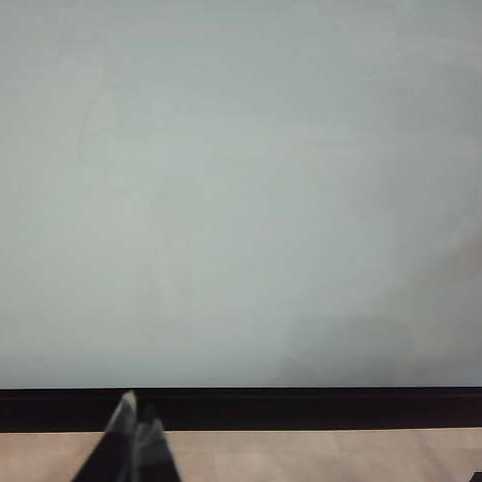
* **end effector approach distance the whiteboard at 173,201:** 25 centimeters
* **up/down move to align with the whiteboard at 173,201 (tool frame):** down by 6 centimeters
